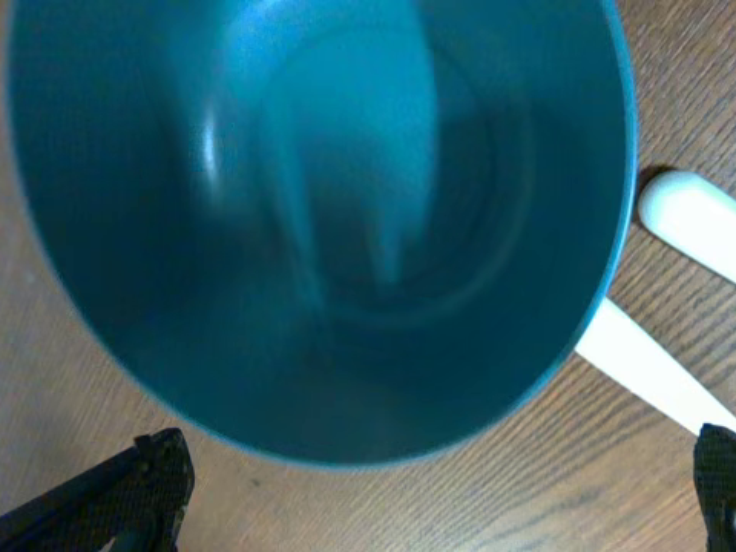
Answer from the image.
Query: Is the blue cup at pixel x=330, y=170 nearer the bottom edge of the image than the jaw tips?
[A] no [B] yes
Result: [A] no
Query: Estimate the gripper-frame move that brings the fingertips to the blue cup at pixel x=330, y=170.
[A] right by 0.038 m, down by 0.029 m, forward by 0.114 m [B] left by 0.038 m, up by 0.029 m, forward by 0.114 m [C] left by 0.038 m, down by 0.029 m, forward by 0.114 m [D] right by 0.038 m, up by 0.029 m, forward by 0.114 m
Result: [B] left by 0.038 m, up by 0.029 m, forward by 0.114 m
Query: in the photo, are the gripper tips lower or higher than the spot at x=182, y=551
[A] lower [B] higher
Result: [B] higher
